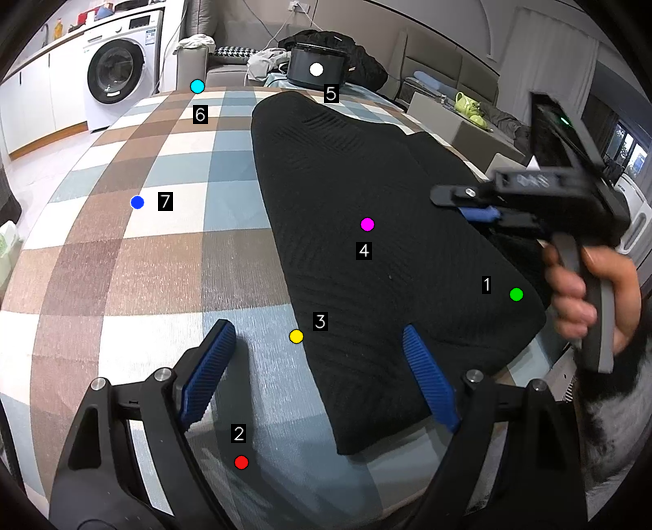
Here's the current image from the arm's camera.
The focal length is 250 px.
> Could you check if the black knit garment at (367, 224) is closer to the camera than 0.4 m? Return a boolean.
True
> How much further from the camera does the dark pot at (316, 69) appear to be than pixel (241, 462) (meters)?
0.910 m
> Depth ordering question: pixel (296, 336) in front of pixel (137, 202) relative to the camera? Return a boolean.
True
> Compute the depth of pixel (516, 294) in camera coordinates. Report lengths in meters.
0.159 m
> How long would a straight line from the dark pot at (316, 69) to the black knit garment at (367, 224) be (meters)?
1.215 m
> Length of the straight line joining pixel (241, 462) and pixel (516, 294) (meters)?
0.225 m
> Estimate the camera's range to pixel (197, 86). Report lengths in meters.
1.291 m
